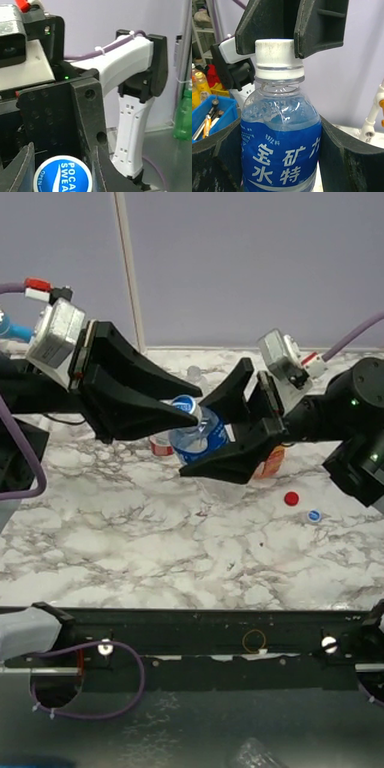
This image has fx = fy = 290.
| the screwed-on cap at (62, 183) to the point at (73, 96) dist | 9.4 cm |
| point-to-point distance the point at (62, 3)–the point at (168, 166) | 55.3 cm |
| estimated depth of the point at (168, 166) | 85.7 cm |
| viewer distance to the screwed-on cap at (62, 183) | 12.7 cm |
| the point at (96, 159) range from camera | 12.0 cm |
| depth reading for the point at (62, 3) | 73.6 cm |
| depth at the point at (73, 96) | 21.2 cm |
